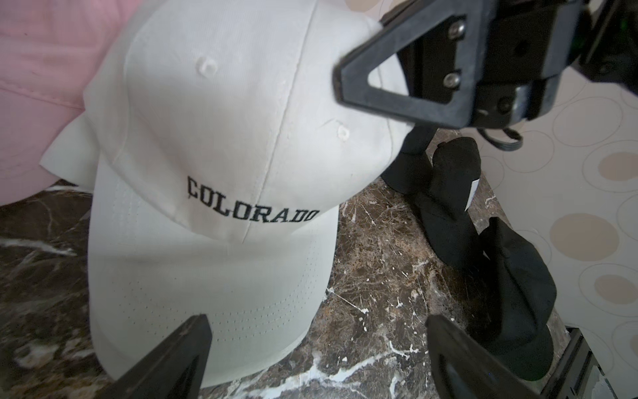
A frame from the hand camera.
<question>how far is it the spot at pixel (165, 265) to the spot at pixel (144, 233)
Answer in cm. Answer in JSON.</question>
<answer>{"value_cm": 2.3}</answer>
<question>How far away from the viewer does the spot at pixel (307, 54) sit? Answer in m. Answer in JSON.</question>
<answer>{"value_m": 0.098}</answer>
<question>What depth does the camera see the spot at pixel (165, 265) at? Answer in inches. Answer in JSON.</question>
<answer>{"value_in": 5.8}</answer>
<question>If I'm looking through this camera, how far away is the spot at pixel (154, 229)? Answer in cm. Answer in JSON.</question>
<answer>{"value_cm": 14.0}</answer>
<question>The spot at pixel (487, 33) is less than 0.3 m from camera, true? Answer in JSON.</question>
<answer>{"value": true}</answer>
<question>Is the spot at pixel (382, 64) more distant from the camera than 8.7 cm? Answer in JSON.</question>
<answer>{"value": true}</answer>
